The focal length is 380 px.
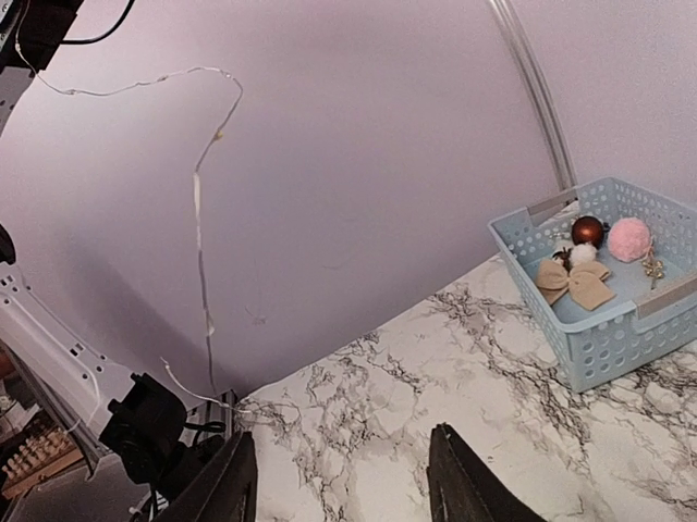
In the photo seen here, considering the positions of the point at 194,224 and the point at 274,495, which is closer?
the point at 274,495

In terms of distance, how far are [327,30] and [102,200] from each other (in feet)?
1.388

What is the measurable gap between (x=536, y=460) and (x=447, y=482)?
225 millimetres

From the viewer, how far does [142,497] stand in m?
0.374

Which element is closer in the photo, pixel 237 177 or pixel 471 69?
pixel 237 177

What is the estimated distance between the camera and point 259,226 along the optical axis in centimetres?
54.0

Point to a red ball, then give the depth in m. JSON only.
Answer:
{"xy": [588, 228], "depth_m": 0.427}

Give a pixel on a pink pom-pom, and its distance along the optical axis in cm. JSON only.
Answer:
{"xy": [628, 240], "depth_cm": 35.8}

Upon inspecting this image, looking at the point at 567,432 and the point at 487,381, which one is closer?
the point at 567,432

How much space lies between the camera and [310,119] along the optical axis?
0.528 metres

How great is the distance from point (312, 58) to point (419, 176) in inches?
9.94

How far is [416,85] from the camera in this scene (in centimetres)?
55.7

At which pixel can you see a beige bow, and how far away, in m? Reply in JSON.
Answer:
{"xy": [576, 281], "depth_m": 0.388}

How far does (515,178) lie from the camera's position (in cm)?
63.5

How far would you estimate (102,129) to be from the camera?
45.1 cm

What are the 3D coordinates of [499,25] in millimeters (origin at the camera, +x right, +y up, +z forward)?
(301, 438, 569)

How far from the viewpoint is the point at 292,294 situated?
0.570m

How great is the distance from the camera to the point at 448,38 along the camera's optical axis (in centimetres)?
55.6

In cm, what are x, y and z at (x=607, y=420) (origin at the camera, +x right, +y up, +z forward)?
(21.3, -12.9, 22.7)

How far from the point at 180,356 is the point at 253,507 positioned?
1.698ft

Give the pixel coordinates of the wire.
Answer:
[198, 187]
